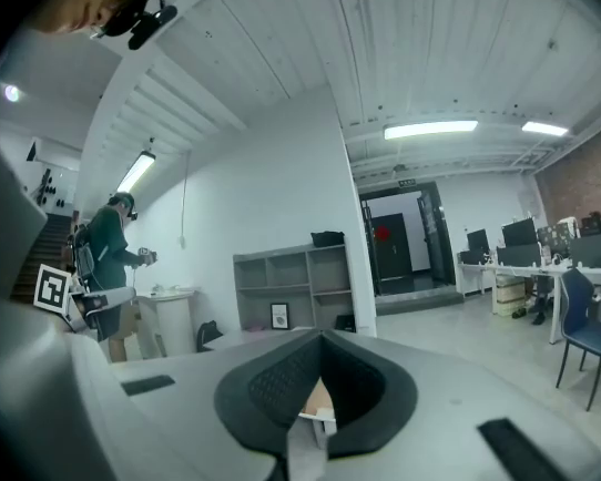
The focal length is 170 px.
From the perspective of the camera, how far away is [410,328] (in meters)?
2.039

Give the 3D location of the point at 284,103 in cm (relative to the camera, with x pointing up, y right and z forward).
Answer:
(142.5, -20.4, 146.8)

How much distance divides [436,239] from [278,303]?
3841 millimetres

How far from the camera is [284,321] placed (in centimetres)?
116.5

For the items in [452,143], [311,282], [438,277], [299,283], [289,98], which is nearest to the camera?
[311,282]

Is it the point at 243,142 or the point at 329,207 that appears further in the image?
the point at 243,142

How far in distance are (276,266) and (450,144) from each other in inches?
130.07

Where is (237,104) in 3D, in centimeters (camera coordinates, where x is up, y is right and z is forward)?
(144.0, -70.6, 146.8)

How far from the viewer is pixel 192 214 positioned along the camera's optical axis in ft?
5.764

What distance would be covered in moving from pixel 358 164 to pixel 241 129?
185.7cm

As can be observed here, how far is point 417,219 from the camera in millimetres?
3680

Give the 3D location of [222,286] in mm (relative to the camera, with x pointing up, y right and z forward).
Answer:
(-415, -720, 1449)

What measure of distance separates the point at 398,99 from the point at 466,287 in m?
3.801

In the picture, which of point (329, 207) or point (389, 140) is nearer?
point (329, 207)

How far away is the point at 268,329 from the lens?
1179mm

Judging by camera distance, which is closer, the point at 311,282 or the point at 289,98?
the point at 311,282

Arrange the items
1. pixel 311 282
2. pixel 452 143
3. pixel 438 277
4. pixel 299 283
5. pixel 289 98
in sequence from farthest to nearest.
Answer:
pixel 438 277, pixel 452 143, pixel 289 98, pixel 299 283, pixel 311 282

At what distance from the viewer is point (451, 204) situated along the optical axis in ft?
9.104

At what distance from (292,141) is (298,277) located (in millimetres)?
1147

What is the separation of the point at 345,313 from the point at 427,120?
206.2 centimetres

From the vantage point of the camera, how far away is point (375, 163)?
2474 mm

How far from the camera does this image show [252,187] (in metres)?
1.436

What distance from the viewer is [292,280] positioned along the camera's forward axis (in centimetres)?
120.5
